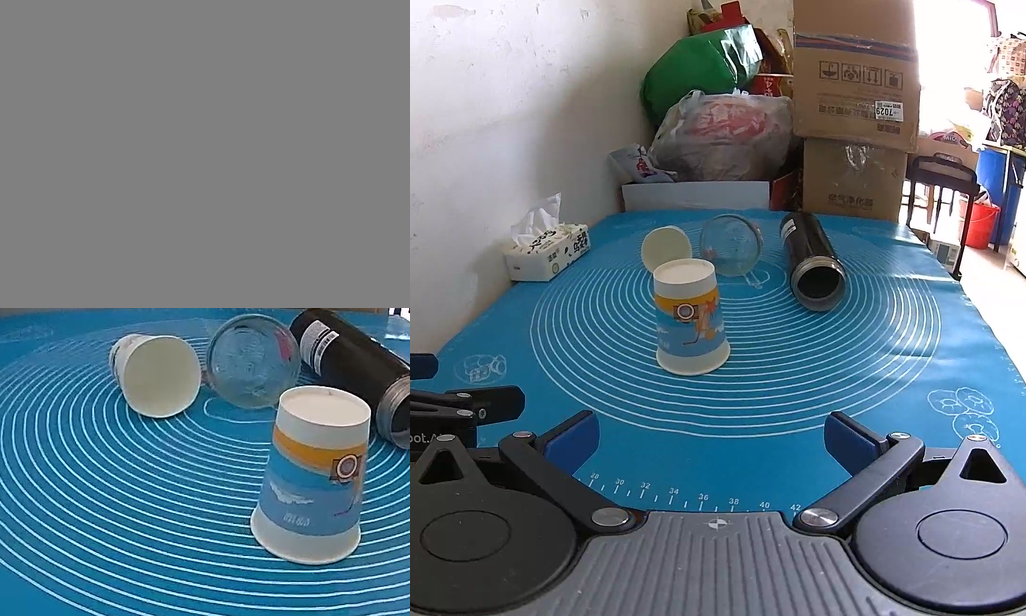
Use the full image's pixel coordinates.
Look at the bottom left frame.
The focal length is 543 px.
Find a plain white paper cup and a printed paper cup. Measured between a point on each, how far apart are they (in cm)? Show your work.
Plain white paper cup: pixel (155, 376), depth ≈ 43.1 cm
Printed paper cup: pixel (314, 474), depth ≈ 27.7 cm
Gap across the image ≈ 12.5 cm
Depth gap = 43.1 - 27.7 = 15.4 cm
Straight-line distance = √(gap across the image² + depth gap²) = √(12.5² + 15.4²) = 19.8 cm
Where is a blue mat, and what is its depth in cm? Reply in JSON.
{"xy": [92, 557], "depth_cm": 30.9}
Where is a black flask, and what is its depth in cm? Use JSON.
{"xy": [371, 374], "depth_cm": 41.3}
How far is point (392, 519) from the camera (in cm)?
34.0
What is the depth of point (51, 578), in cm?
29.4
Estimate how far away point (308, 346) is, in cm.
49.5
